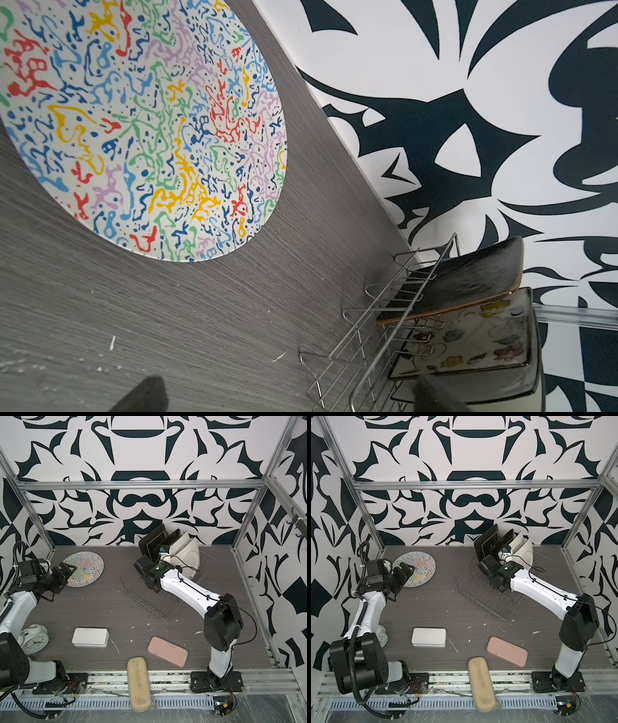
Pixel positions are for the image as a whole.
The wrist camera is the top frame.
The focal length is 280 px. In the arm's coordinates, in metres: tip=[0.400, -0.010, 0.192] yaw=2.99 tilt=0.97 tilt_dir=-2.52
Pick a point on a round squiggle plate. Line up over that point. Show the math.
Round squiggle plate: pixel (137, 128)
Going straight down, the gripper lands at: (118, 332)
Error right in the image ~ -0.001 m
Error up in the image ~ 0.153 m
Image right, in the arm's axes = (cos(yaw), sin(yaw)) = (cos(2.99), sin(2.99)) = (-0.989, 0.151)
Image up, in the arm's axes = (-sin(yaw), cos(yaw)) = (-0.151, -0.989)
Move = error right * image right + error up * image up = -0.001 * (-0.989, 0.151) + 0.153 * (-0.151, -0.989) = (-0.022, -0.151) m
Goal = tip + move = (0.400, -0.010) + (-0.022, -0.151) = (0.378, -0.161) m
Distance to move = sqrt((-0.022)**2 + (-0.151)**2) = 0.153 m
Lined up already (within 0.02 m)? 0.153 >= 0.02, so no
